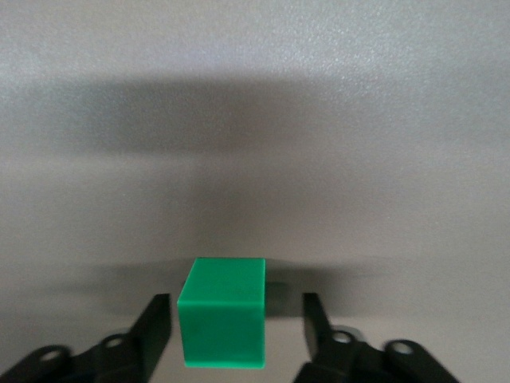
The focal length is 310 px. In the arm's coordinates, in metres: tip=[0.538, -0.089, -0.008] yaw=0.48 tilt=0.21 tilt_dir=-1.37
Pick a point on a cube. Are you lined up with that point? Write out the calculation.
Cube: pixel (222, 312)
Where the gripper would land: (236, 305)
Offset right in the picture ≈ -0.001 m
Offset up in the picture ≈ 0.022 m, after correcting for the viewing angle (in raw pixels, the point is below the landing spot)
Picture right, in the arm's axes = (cos(yaw), sin(yaw)) = (cos(0.48), sin(0.48)) = (0.887, 0.462)
Picture up, in the arm's axes = (-sin(yaw), cos(yaw)) = (-0.462, 0.887)
Move = offset right × picture right + offset up × picture up = -0.001 × (0.887, 0.462) + 0.022 × (-0.462, 0.887) = (-0.011, 0.019) m
Target = tip + move = (0.538, -0.089) + (-0.011, 0.019) = (0.527, -0.070) m
Length of the move = √((-0.011)² + 0.019²) = 0.022 m
Lined up (within 0.02 m)? 0.022 ≥ 0.02, so no
